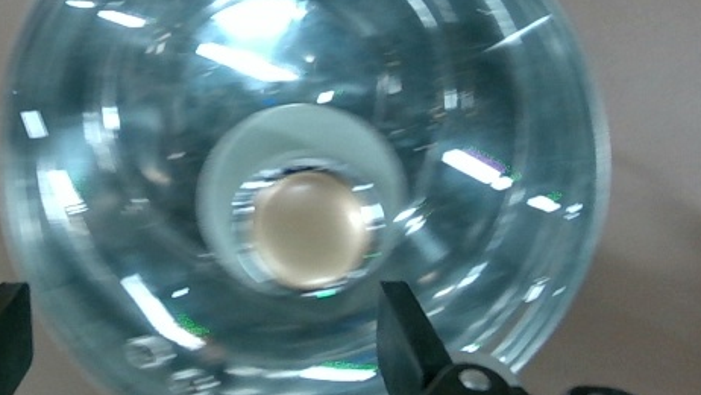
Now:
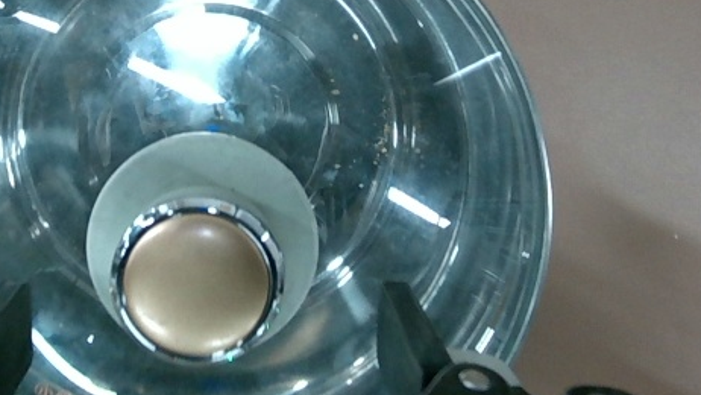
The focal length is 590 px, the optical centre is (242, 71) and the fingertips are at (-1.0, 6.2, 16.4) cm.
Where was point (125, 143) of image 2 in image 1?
[206, 119]
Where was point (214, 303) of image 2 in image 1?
[323, 245]
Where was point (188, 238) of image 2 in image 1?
[300, 192]
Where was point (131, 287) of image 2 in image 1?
[253, 234]
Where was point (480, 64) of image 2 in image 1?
[529, 29]
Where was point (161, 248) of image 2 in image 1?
[278, 200]
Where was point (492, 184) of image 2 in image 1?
[546, 143]
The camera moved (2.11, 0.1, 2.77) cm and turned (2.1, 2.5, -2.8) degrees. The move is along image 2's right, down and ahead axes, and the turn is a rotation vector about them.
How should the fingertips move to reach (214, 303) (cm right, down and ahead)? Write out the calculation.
In image 1: (323, 245)
Lens distortion: small
Corrected for the turn = (323, 245) rotated by (-2.1, -2.5, 2.8) degrees = (289, 271)
Shift in x = 289 − 214 = 75 px
Pixels from centre = 289 − 242 = 47 px
Depth = (focal length × move right − pixels from centre × move ahead) / shift = (590 × 2.11 − 47 × 2.77) / 75 = (1244.9 − 130.19) / 75 = 1114.71 / 75 = 14.9 cm
Right of the camera = (x − centre x) × depth / focal length = (214 − 242) × 14.9 / 590 = -0.7 cm
Down from the camera = (y − centre y) × depth / focal length = (303 − 71) × 14.9 / 590 = 5.9 cm
Offset = (right, down, depth) − fingertips = (-0.7, 5.9, 14.9) − (-1.0, 6.2, 16.4) = (0.3, -0.3, -1.5) cm
Is that point where the fingertips would close? yes
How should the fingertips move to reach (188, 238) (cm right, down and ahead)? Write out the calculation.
In image 1: (300, 192)
Lens distortion: small
Corrected for the turn = (300, 192) rotated by (-2.1, -2.5, 2.8) degrees = (268, 216)
Shift in x = 268 − 188 = 80 px
Pixels from centre = 268 − 242 = 26 px
Depth = (focal length × move right − pixels from centre × move ahead) / shift = (590 × 2.11 − 26 × 2.77) / 80 = (1244.9 − 72.02) / 80 = 1172.88 / 80 = 14.7 cm
Right of the camera = (x − centre x) × depth / focal length = (188 − 242) × 14.7 / 590 = -1.3 cm
Down from the camera = (y − centre y) × depth / focal length = (238 − 71) × 14.7 / 590 = 4.2 cm
Offset = (right, down, depth) − fingertips = (-1.3, 4.2, 14.7) − (-1.0, 6.2, 16.4) = (-0.3, -2.0, -1.7) cm
Is that point where the fingertips would close? no
